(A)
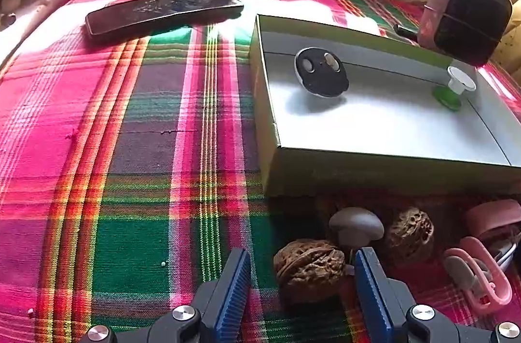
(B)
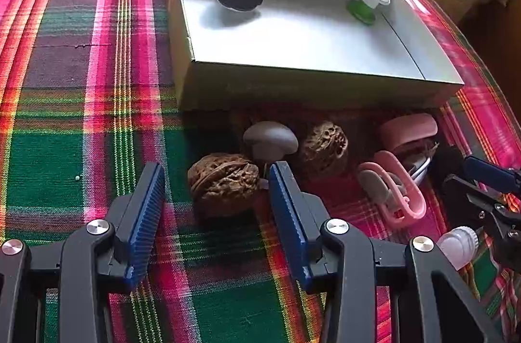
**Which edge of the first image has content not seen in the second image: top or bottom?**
top

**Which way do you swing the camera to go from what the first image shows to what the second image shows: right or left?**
right

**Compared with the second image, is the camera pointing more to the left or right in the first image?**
left

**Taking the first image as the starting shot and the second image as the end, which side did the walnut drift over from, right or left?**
right

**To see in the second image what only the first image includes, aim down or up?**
up

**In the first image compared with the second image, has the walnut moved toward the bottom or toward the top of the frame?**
toward the bottom

